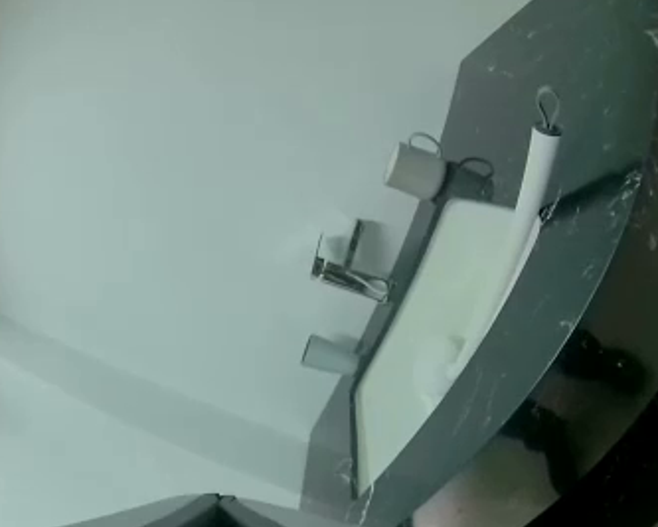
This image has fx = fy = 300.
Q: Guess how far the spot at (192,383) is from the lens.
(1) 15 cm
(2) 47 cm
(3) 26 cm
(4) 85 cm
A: 4
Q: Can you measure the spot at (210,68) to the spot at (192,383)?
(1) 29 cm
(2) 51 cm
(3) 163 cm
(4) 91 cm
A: 4
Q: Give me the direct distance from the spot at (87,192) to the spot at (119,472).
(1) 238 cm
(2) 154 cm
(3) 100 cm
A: 3
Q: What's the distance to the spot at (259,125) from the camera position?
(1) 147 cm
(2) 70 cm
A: 2
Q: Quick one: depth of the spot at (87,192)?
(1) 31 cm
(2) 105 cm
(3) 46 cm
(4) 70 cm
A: 4
